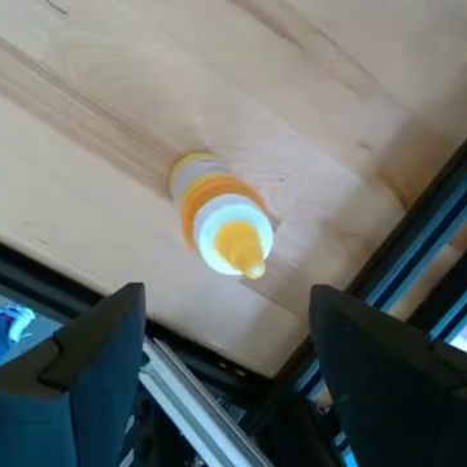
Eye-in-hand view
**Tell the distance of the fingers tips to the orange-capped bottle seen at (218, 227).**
around 45 mm

